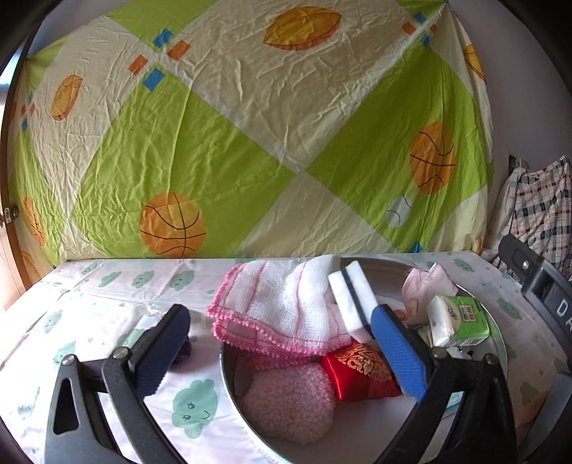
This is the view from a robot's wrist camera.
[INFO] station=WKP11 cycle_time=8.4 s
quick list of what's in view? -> A round tub holding cloths, a pouch and small boxes on a covered table, with a patterned fabric hung behind and gripper fingers in front.
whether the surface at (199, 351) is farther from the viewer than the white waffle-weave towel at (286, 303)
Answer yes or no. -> yes
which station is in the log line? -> WKP11
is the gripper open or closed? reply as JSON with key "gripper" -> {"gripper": "open"}
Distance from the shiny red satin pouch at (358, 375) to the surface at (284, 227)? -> ~31.9 cm
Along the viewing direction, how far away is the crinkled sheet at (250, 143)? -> ~33.2 cm
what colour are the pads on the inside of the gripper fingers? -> Blue
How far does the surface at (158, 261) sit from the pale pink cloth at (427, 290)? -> ~48.8 cm
